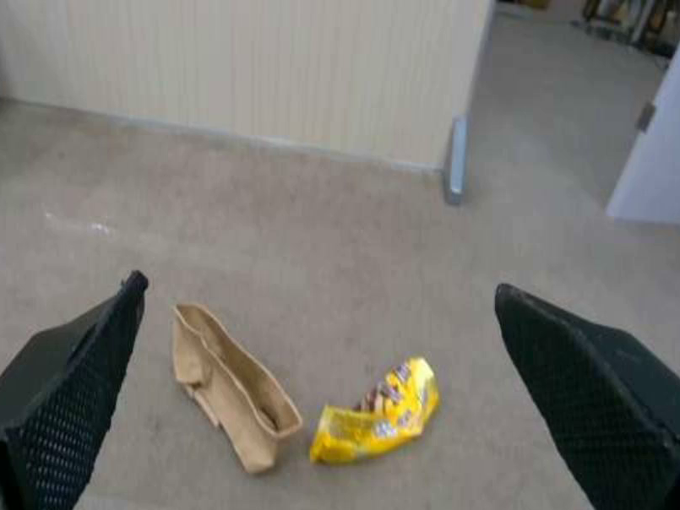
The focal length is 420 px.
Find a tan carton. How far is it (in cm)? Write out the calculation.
Pixel: (236, 397)
Edges: (173, 311), (279, 448)
Size in pixels = √((279 − 173)² + (448 − 311)²) = 173 px
Physical size ≈ 20.3 cm
Distance = focal length × physical size / size in pixels = 420 × 20.3 / 173 = 49.3 cm
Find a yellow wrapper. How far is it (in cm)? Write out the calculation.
Pixel: (378, 414)
Edges: (310, 458), (436, 383)
Size in pixels = √((436 − 310)² + (458 − 383)²) = 147 px
Physical size ≈ 19.1 cm
Distance = focal length × physical size / size in pixels = 420 × 19.1 / 147 = 54.6 cm
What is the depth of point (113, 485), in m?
0.459
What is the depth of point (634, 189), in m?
0.969
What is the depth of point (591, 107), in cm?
160.6
